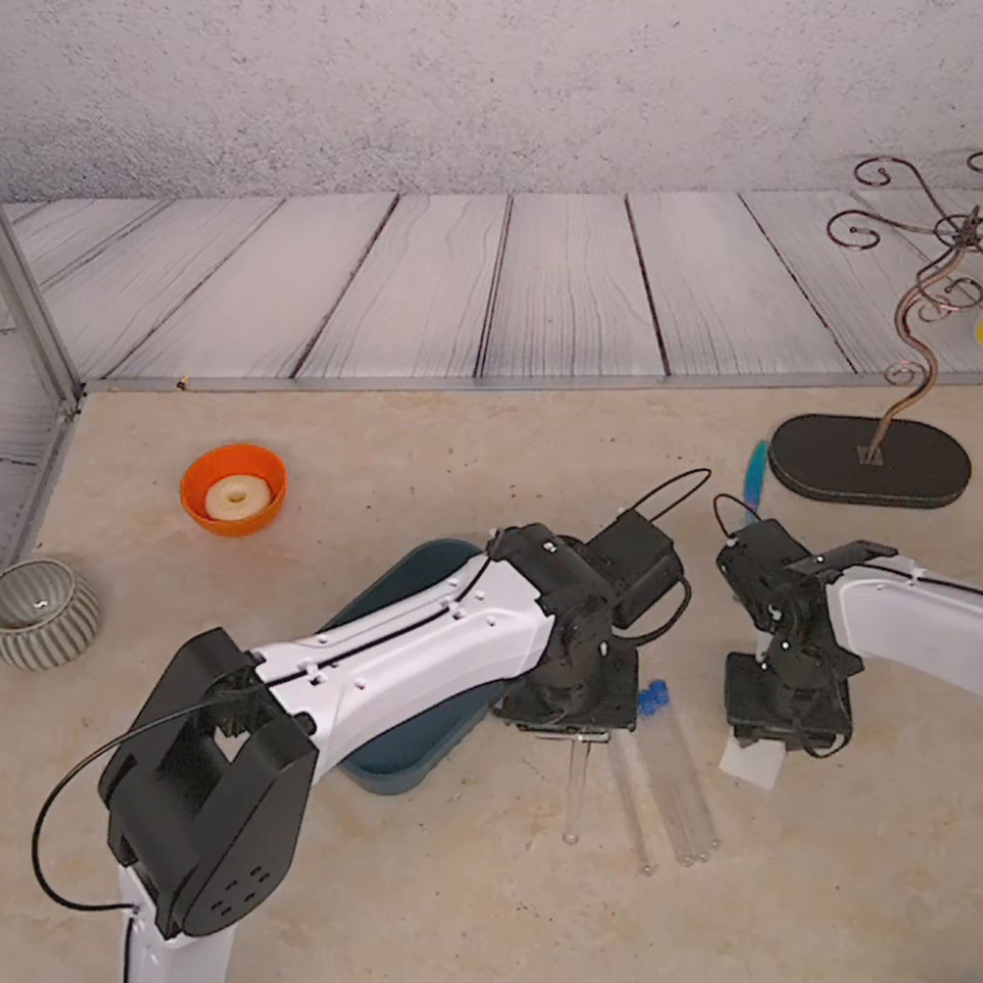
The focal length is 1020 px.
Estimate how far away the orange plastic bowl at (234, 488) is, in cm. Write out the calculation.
Real size ≈ 10.8 cm
Opposite edges: (197, 525), (270, 451)
Apparent size = sqrt((270 - 197)^2 + (525 - 451)^2) = 104 px
Depth = focal length * real size / apparent size = 1020 * 10.8 / 104 = 105.9 cm
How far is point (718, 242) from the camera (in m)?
1.132
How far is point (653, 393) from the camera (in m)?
1.237
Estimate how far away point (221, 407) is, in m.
1.220
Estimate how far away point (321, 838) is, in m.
0.886
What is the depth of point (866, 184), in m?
0.965
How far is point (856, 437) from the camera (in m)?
1.151
